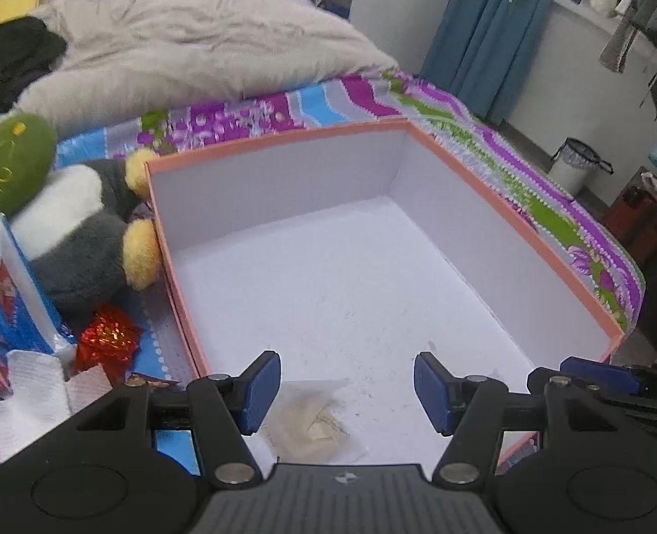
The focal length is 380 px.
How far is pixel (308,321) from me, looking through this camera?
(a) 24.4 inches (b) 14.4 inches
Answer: b
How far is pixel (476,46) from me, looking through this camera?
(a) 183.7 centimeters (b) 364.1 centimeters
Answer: a
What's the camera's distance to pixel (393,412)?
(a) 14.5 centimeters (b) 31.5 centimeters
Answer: b
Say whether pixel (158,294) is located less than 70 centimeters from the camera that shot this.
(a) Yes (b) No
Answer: a
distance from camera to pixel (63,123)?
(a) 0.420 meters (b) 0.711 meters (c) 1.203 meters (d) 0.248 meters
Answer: a
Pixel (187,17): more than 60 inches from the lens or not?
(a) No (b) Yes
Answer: a
